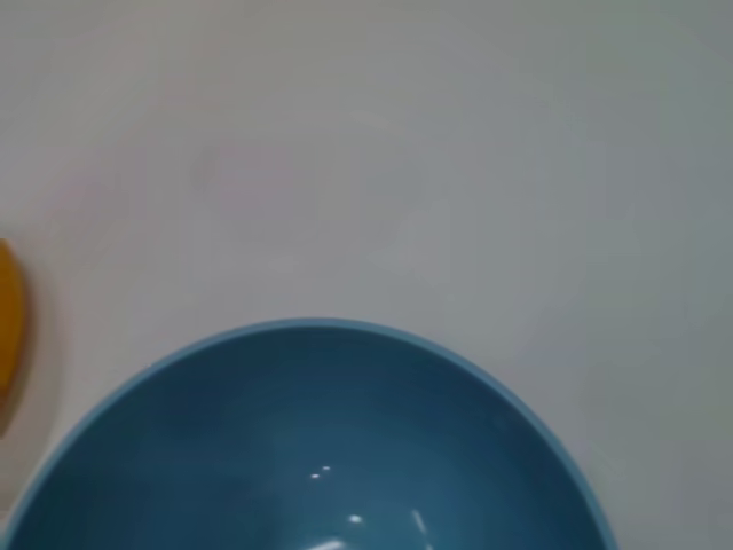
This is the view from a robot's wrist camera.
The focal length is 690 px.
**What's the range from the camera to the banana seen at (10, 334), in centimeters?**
26.8

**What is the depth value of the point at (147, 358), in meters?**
0.270

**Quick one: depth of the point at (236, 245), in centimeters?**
30.0

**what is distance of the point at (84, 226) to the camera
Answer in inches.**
12.1

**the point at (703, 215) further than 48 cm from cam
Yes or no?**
No.

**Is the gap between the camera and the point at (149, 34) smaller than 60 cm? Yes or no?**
Yes.

